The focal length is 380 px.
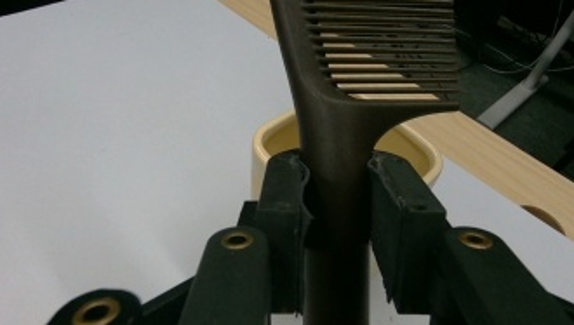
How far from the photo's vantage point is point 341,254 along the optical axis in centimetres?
8.4

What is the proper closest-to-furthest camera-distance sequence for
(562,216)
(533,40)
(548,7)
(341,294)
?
(341,294)
(562,216)
(548,7)
(533,40)

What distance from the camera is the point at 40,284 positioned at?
0.250 metres

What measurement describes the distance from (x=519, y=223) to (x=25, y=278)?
36.3 cm

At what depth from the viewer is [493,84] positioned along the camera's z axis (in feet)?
4.897

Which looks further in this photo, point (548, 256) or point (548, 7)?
point (548, 7)

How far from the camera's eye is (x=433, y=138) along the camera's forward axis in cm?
38.0

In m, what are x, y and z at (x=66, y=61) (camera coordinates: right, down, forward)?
(-0.225, -0.104, 0.395)

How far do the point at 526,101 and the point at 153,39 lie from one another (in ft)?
4.815

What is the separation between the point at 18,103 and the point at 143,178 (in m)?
0.152

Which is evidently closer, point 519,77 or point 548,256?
point 548,256

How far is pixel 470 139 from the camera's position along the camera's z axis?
15.18 inches

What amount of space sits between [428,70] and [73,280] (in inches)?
10.23

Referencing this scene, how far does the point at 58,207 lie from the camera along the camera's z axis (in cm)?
28.7

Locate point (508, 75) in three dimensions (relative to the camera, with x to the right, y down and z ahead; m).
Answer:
(0.930, -0.365, 1.533)

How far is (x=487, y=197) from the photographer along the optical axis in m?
0.315

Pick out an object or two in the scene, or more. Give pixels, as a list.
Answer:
- cup (272, 148)
- comb (345, 89)

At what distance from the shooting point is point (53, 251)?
0.265 metres
